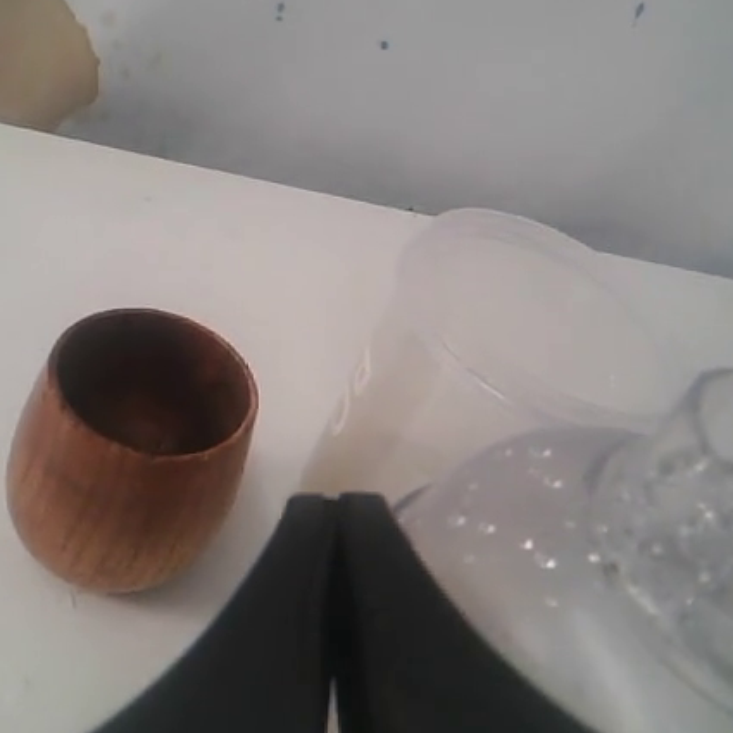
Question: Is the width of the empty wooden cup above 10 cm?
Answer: no

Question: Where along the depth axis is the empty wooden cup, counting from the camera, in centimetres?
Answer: The empty wooden cup sits about 24.3 cm away.

